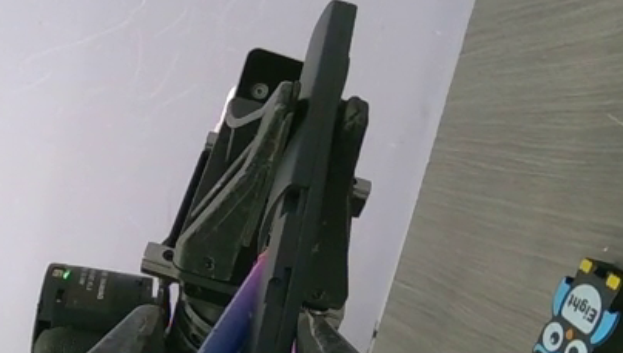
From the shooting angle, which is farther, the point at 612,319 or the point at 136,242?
the point at 136,242

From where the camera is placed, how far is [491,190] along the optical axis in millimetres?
558

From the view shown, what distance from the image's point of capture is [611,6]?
48.5 centimetres

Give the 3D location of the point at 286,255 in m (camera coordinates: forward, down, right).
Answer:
(0.161, 0.019, -0.006)

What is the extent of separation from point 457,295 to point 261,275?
42.1cm

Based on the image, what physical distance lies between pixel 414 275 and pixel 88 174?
33.4cm

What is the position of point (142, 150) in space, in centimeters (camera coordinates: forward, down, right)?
(66.3, -2.6, -17.0)

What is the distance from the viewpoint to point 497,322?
0.50m

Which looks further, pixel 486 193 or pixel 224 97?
pixel 224 97

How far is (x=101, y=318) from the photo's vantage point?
30.1 cm

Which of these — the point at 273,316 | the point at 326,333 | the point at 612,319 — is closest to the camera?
the point at 326,333

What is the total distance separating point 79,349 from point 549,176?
1.139 feet

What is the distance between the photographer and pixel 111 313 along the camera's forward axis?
303 millimetres

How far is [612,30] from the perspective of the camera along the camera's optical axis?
47.5 cm

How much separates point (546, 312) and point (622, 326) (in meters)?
0.08

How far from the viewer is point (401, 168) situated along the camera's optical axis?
72.9cm

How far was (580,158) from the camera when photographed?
465mm

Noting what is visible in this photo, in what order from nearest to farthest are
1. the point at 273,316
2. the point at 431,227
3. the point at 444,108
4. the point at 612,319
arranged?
the point at 273,316, the point at 612,319, the point at 431,227, the point at 444,108

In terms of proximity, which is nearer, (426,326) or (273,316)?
(273,316)

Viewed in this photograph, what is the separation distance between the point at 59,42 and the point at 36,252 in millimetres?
206

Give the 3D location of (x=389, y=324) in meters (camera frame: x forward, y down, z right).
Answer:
(0.659, 0.147, 0.076)

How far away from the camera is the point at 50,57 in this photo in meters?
0.64

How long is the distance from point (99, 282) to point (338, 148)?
6.67 inches
